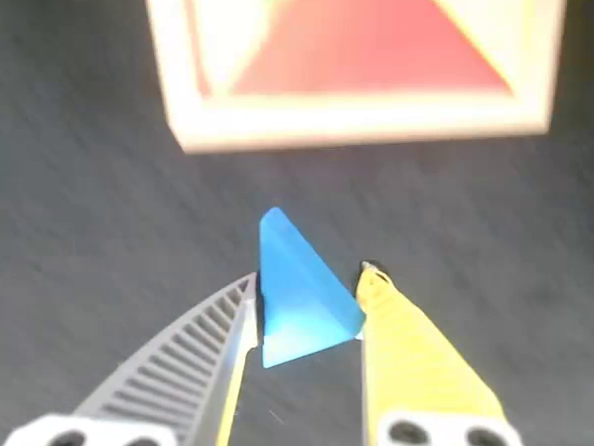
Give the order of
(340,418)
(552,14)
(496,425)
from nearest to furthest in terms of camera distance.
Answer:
(496,425)
(552,14)
(340,418)

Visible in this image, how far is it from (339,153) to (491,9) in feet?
0.206

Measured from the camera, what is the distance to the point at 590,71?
14.7 centimetres

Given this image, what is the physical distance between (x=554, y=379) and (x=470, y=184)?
4.03 inches

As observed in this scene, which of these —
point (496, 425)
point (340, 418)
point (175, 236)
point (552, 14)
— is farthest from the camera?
point (340, 418)

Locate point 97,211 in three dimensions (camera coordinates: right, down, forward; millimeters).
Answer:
(-78, -5, 175)

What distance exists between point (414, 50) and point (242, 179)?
0.072 m

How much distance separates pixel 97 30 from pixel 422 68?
0.105 meters

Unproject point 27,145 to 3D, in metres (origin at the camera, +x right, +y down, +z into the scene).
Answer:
(-0.098, -0.028, 0.163)

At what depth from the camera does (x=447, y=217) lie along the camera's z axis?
0.170m

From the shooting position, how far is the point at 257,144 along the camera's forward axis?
15.9 cm

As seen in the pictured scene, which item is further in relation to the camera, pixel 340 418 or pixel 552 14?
pixel 340 418

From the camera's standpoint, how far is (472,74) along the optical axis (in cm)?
14.5

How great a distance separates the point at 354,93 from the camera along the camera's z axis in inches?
5.84

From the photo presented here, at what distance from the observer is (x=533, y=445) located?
0.215 metres

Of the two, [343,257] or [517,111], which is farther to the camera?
[343,257]

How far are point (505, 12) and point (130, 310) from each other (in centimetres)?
17.8

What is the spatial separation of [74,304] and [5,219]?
4.5cm

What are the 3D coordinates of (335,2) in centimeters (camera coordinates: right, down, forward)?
(1.2, -6.7, 13.7)

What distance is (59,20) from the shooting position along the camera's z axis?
0.142 metres

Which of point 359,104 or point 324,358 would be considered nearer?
point 359,104

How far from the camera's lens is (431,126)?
0.150 m

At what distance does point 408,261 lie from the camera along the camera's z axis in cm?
17.8
